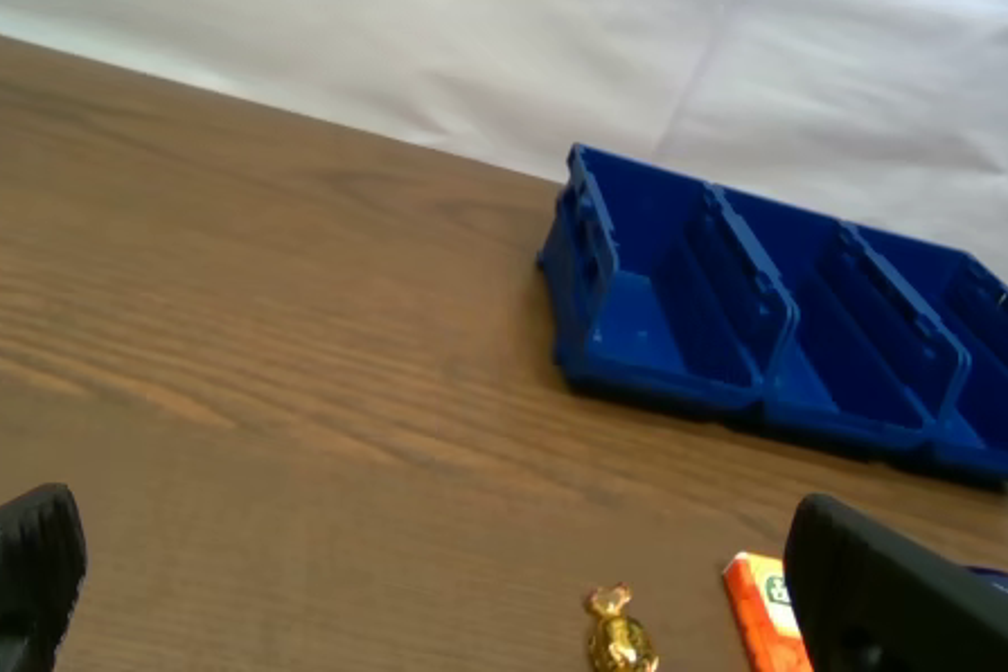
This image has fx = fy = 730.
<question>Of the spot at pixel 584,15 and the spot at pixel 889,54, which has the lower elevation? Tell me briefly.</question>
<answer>The spot at pixel 584,15 is lower.</answer>
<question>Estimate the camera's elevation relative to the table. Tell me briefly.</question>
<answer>It's 24.3 cm up.</answer>
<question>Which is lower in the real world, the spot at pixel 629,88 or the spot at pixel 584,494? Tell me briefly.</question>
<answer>The spot at pixel 584,494 is lower.</answer>
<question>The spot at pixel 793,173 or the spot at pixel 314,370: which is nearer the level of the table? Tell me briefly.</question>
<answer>It's the spot at pixel 314,370.</answer>
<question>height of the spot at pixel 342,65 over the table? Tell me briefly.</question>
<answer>Its height is 4.8 cm.</answer>
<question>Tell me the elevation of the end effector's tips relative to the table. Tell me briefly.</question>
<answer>The tips are 16.3 cm up.</answer>
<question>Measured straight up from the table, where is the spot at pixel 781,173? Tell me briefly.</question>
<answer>It's 6.4 cm up.</answer>
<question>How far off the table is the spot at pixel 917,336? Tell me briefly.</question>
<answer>It's 7.1 cm up.</answer>
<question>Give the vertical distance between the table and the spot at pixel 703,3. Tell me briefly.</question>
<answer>It's 17.1 cm up.</answer>
